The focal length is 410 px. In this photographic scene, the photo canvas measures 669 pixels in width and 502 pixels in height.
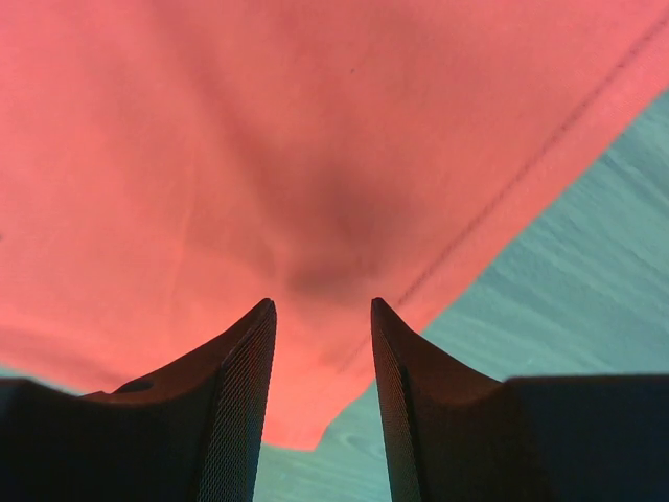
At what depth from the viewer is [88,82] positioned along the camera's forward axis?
0.382 ft

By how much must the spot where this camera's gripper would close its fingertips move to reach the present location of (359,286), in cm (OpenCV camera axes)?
(1.4, -0.6, 1.7)

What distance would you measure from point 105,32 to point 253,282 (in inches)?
3.71

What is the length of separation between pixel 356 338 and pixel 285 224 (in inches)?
2.68

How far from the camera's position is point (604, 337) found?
7.38 inches

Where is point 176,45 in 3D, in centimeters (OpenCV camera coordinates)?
(-4.3, -5.6, 11.1)

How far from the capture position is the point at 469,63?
4.48 inches

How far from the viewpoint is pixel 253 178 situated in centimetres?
13.6

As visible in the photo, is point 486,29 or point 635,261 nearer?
point 486,29

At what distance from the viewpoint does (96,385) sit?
20.7 centimetres

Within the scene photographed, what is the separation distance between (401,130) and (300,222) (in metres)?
0.047

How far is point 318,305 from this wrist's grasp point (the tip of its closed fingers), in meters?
0.024

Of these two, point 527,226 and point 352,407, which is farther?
point 352,407

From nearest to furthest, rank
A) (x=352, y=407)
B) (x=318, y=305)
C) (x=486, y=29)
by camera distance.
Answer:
1. (x=486, y=29)
2. (x=318, y=305)
3. (x=352, y=407)

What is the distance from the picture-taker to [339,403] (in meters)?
0.219

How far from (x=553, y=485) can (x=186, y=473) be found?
0.053 metres

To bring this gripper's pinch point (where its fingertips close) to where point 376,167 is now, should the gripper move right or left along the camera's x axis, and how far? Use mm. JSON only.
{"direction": "right", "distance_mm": 18}

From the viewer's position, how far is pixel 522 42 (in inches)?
4.35

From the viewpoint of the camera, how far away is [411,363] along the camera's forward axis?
0.088 meters

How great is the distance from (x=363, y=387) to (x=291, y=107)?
0.475 ft

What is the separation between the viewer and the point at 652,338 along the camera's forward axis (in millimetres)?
188

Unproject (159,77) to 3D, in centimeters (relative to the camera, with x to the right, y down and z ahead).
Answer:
(-5.0, -5.0, 11.6)

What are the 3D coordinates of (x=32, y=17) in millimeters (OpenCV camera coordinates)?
(-79, -62, 107)

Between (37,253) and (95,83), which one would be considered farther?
(37,253)

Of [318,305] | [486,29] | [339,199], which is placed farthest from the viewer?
[318,305]

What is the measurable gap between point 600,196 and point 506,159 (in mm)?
39

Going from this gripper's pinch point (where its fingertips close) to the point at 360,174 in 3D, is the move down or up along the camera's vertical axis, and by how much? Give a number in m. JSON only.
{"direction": "up", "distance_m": 0.045}
